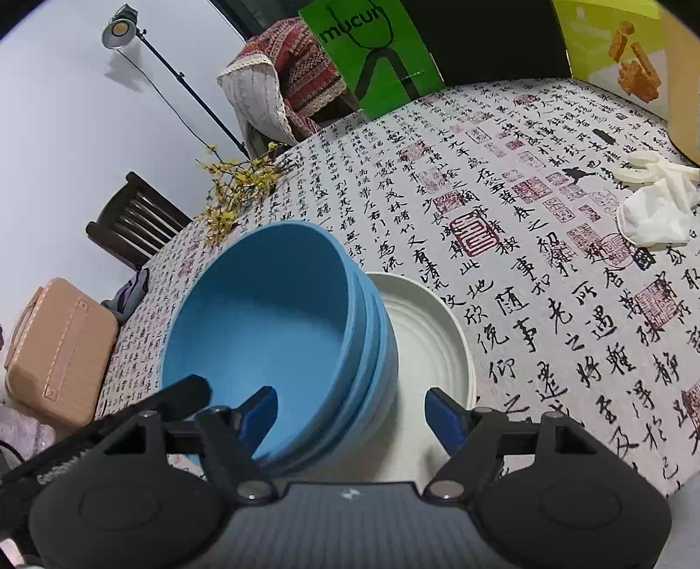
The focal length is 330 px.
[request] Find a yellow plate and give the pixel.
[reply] I don't see any yellow plate in this image.
[request] Let me know the depth of the white plate at (433, 346).
[reply] Approximately 235 millimeters.
[request] Find the distance between the table at (550, 271) and the camera.
[reply] Around 242 millimeters.
